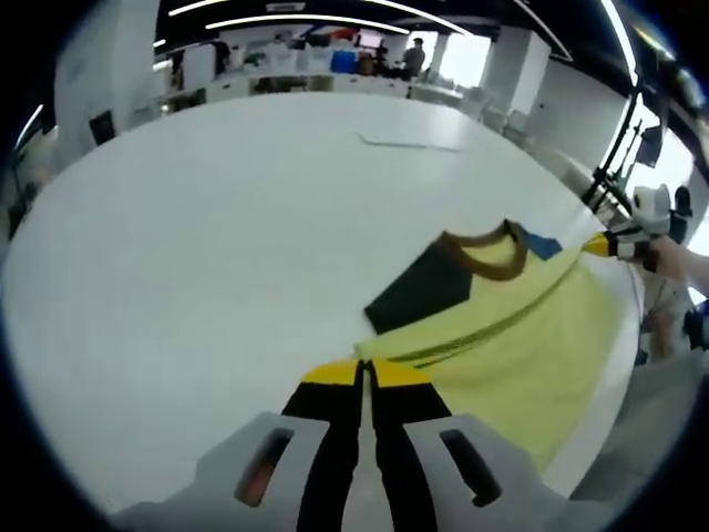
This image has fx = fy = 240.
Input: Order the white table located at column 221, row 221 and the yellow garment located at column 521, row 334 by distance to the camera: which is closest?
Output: yellow garment
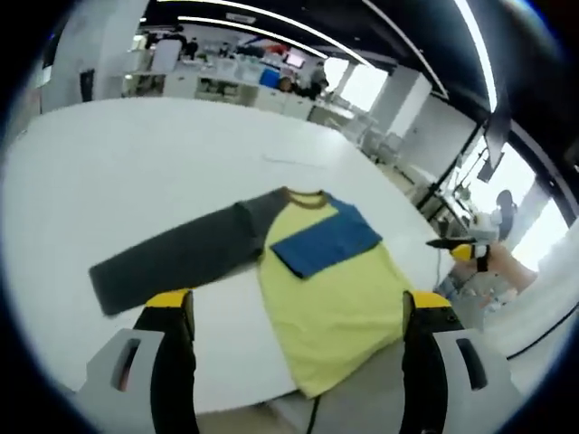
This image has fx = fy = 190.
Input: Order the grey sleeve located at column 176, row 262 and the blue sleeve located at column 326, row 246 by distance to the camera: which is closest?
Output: grey sleeve
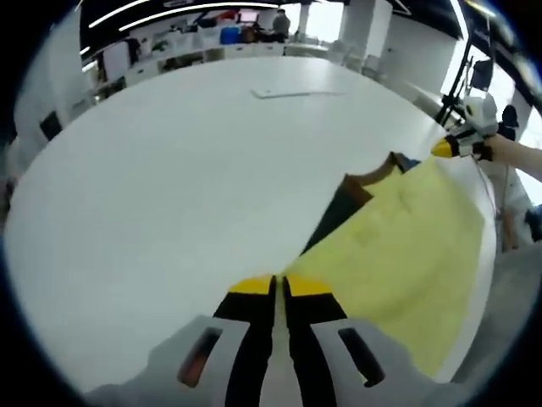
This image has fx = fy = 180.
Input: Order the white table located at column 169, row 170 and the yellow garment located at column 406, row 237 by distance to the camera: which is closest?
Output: yellow garment
